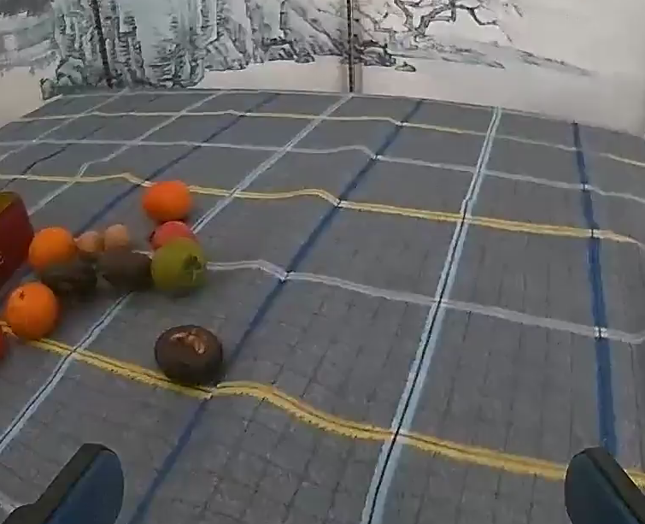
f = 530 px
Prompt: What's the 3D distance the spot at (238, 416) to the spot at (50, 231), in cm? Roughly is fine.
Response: That's roughly 23 cm.

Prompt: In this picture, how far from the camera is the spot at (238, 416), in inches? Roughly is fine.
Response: 11 in or so.

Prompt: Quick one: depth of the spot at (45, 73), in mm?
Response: 1002 mm.

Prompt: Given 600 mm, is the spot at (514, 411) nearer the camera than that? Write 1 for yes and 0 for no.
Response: 1

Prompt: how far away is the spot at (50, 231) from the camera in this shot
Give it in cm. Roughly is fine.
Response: Approximately 38 cm.

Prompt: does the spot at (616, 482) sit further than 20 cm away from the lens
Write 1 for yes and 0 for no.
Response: 0

